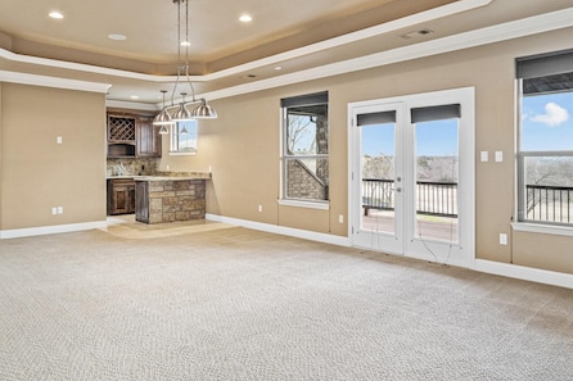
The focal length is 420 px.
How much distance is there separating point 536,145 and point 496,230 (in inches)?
38.8

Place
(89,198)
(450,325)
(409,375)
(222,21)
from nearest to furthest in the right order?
(409,375) → (450,325) → (222,21) → (89,198)

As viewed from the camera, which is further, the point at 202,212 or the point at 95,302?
the point at 202,212

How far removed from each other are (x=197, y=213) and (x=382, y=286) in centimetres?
515

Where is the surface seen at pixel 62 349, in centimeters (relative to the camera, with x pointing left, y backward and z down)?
(147, -275, 104)

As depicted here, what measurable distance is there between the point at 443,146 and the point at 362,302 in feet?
7.74

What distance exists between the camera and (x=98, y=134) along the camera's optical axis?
7.49 m

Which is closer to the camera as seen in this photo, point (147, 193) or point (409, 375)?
point (409, 375)

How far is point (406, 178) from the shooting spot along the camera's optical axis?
17.7ft

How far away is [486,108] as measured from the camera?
4.68m

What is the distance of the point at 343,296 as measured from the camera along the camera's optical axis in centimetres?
388

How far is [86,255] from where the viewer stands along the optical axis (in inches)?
211

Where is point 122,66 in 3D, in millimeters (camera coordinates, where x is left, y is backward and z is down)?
(2741, -6812, -2088)

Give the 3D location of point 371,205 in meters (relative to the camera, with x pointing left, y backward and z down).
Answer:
(-1.18, -5.87, 0.20)

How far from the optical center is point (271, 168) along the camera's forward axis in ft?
23.8

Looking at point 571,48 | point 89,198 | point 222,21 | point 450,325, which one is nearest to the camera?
point 450,325

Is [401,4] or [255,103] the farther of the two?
[255,103]

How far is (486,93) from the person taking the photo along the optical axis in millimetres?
4668

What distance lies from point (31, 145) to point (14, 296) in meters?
3.80

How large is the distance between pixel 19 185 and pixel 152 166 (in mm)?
4089

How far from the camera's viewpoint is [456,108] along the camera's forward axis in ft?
16.1

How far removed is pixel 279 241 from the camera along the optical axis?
21.0ft

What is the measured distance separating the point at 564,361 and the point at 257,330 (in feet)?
6.46
